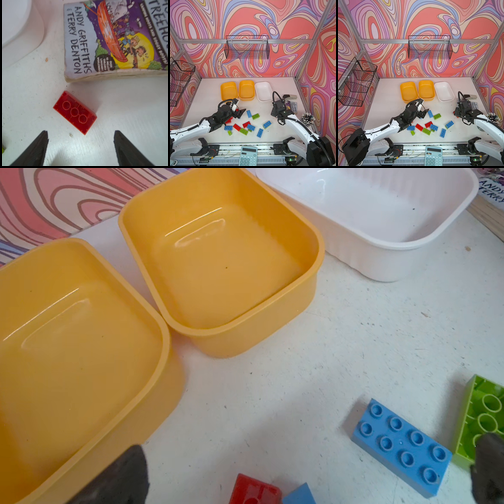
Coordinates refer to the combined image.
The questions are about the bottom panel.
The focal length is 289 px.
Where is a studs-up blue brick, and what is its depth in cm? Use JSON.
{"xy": [401, 448], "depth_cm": 21.1}
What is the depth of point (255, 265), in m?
0.355
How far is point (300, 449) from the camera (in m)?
0.235
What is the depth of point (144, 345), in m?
0.303
